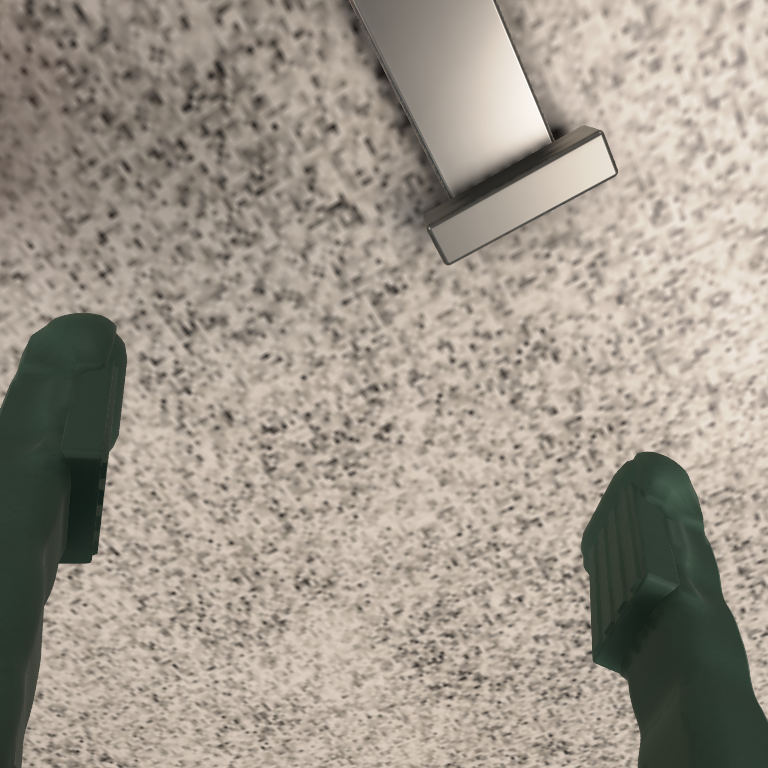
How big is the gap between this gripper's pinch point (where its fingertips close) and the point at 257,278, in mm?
162

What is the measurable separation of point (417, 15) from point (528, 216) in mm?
80

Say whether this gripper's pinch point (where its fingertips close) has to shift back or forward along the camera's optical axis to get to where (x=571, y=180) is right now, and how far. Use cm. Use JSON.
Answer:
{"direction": "forward", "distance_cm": 9.4}

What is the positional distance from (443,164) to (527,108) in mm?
36

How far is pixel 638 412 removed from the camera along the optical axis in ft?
1.015

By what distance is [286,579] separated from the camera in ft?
1.164

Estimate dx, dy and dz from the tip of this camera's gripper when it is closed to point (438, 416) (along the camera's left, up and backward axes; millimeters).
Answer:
(-29, -3, -174)

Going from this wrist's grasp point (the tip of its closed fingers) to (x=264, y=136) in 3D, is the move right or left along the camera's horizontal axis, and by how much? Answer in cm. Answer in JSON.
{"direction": "left", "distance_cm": 4.5}

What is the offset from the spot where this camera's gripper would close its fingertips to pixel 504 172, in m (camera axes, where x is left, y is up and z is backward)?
(-0.048, 0.093, -0.107)

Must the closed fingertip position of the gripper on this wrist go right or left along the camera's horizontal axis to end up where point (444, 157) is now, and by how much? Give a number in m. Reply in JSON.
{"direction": "right", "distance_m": 0.025}

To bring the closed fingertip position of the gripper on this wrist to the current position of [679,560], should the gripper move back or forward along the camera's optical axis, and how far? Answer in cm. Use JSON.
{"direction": "back", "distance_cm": 2.6}

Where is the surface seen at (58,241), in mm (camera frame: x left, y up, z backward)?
(137, 60, -269)

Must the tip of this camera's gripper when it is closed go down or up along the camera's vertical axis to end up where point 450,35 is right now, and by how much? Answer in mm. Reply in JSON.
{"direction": "up", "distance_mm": 136}

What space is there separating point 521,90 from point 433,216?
0.179 ft

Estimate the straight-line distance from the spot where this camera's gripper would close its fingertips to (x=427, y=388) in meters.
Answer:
0.169

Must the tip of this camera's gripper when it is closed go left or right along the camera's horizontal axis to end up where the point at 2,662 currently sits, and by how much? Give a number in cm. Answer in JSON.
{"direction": "left", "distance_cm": 3.5}

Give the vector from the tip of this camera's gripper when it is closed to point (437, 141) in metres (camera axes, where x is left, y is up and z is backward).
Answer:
(-0.023, 0.104, -0.106)

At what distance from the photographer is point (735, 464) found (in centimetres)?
32.4

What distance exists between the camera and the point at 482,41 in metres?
0.227

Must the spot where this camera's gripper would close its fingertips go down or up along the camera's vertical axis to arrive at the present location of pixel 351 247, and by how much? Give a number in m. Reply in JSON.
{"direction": "up", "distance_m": 0.070}
